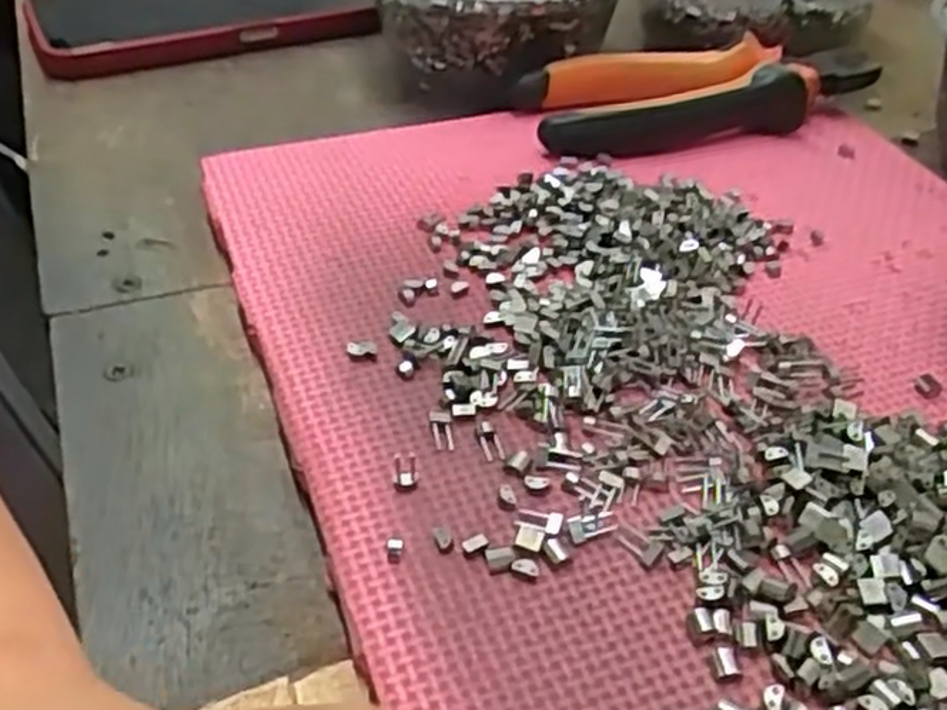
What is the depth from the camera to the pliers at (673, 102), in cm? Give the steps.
Edge pixels: (537, 124), (876, 79)
Real size across the view ≈ 14.2 cm
Size in the image = √((876 − 537)² + (124 − 79)²) = 342 px
Focal length ≈ 980 px
Distance from the camera = focal length × real size / size in the image = 980 × 14.2 / 342 = 40.7 cm
